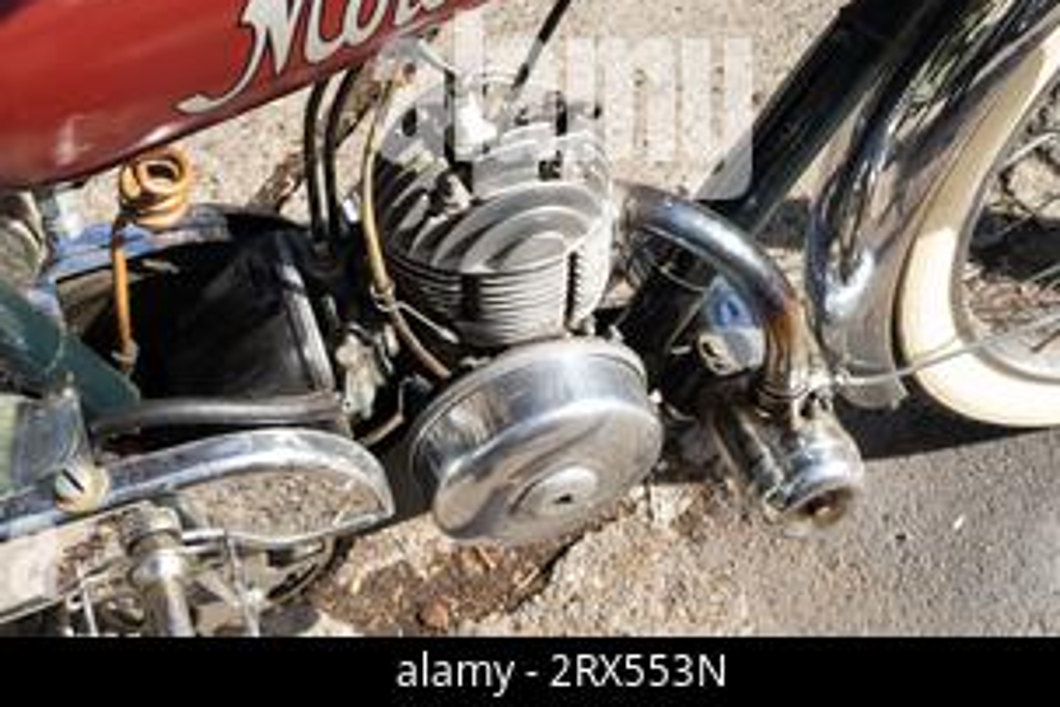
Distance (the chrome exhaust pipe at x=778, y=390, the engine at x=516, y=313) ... 0.19 metres
